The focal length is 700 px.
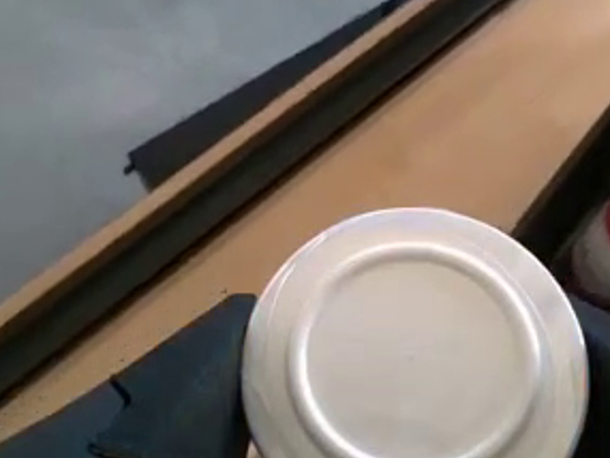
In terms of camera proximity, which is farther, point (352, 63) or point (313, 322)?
point (352, 63)

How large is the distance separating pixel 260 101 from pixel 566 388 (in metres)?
0.66

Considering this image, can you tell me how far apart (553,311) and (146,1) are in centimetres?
143.9

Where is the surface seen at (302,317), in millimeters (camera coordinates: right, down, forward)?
(0, 11, 90)

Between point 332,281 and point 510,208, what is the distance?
0.23 m

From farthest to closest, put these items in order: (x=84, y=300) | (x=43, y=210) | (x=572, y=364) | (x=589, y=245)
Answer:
(x=43, y=210) > (x=84, y=300) > (x=589, y=245) > (x=572, y=364)

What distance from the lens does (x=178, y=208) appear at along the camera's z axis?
0.30 meters

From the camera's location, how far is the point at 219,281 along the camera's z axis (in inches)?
11.68

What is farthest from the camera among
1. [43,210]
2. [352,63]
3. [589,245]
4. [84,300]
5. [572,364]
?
[43,210]

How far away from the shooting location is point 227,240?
305 millimetres

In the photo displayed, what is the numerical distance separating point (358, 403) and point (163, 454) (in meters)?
0.03

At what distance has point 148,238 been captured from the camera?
0.960 feet

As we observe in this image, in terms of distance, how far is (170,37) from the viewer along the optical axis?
136.2 cm

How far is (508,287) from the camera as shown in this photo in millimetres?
89

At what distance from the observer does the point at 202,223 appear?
0.972 ft

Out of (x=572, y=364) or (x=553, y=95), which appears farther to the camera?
(x=553, y=95)

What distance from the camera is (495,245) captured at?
9.4 centimetres

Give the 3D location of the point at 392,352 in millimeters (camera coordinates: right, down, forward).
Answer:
(11, 15, 88)

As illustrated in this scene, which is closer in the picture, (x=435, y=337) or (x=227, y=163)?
(x=435, y=337)

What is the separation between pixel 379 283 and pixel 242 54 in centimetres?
130.4

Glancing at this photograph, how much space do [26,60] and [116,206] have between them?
0.38 meters

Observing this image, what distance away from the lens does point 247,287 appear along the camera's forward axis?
0.30m

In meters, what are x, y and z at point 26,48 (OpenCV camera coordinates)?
(-0.542, -0.353, 1.359)
